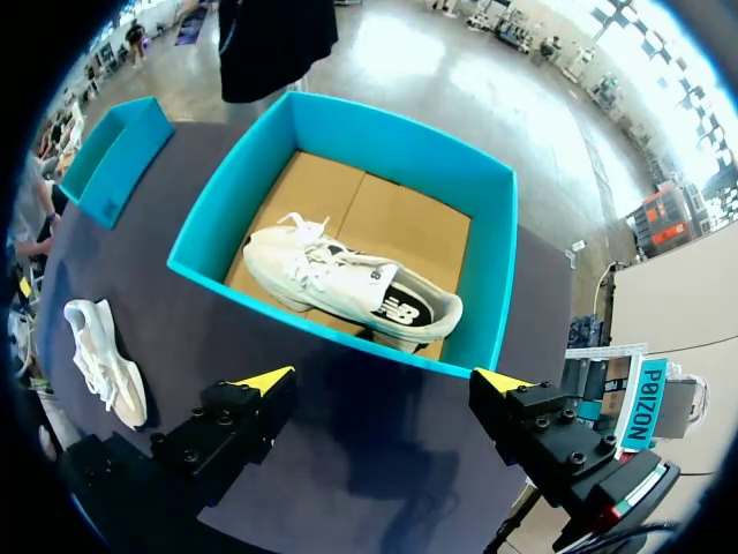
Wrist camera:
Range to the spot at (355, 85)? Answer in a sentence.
I'd estimate 60.3 inches.

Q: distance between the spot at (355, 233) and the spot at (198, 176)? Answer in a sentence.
I'd say 14.1 inches.

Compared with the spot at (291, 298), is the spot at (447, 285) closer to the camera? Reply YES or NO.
NO

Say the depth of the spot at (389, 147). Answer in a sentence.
It's roughly 13.2 inches from the lens.

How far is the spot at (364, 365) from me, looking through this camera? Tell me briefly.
Close to 13.3 inches.

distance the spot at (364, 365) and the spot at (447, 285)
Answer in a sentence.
The distance is about 7.1 inches.

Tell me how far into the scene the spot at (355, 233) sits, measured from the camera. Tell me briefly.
Maybe 14.8 inches.

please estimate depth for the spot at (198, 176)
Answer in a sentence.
The depth is 13.6 inches.

